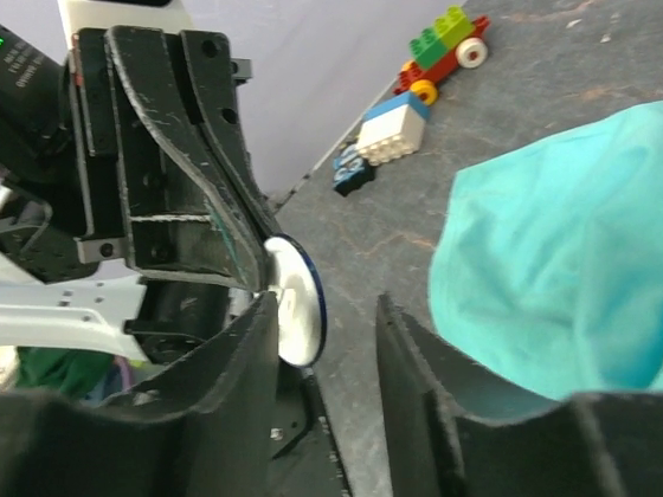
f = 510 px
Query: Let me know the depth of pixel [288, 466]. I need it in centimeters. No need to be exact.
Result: about 44 centimeters
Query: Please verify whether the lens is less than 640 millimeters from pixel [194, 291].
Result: yes
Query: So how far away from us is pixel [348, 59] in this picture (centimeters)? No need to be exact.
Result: about 67 centimeters
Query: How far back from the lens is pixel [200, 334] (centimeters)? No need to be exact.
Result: about 42 centimeters
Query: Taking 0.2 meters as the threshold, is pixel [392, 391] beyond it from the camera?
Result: no
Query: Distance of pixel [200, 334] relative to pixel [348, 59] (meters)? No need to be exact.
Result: about 0.43 meters
